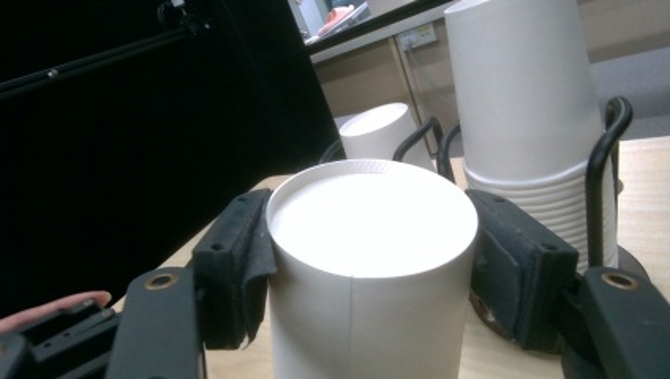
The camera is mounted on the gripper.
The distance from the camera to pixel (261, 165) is 1.6 metres.
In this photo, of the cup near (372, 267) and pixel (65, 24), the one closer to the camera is the cup near (372, 267).
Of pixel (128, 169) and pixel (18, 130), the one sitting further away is pixel (128, 169).
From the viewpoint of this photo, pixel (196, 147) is 1.4 metres away.
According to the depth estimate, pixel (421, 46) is 1.6 metres from the camera.
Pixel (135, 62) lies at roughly 1.3 metres from the camera.
